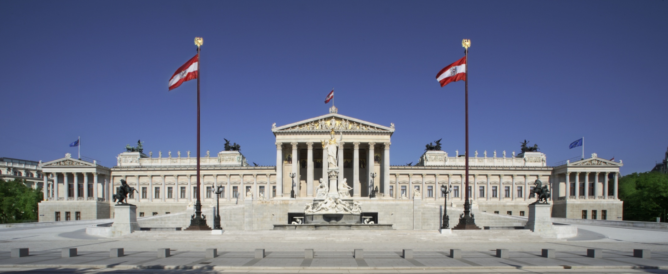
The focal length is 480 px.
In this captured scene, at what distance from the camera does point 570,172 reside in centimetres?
7919

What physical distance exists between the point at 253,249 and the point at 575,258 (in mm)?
15476

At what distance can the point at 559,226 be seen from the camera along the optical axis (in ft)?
117

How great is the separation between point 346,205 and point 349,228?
4.17 metres

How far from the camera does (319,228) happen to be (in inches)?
1442

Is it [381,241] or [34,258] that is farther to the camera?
[381,241]

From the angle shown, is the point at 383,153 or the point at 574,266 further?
the point at 383,153

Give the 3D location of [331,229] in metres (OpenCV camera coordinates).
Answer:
(-0.17, 7.11, 36.62)

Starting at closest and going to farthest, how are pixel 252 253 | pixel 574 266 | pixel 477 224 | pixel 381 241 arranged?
1. pixel 574 266
2. pixel 252 253
3. pixel 381 241
4. pixel 477 224

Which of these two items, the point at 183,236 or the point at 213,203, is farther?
the point at 213,203

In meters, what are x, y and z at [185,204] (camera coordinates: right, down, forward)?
(-24.75, 11.17, 79.12)

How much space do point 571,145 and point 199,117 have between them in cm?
6388

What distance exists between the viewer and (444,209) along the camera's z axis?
38.4 meters

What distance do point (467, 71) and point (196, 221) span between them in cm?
2426

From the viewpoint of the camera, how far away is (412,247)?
87.6 ft

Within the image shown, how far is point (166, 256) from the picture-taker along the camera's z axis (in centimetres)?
2094

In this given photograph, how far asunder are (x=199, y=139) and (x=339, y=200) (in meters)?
12.7

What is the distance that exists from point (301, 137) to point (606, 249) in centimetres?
4908

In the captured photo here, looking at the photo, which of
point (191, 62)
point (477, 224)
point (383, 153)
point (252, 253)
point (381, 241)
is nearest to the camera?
point (252, 253)

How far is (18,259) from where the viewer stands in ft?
66.0

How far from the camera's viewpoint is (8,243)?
3012cm

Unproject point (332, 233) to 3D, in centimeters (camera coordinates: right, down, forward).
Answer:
(-13, 664, 3266)

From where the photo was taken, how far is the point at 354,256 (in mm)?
21047
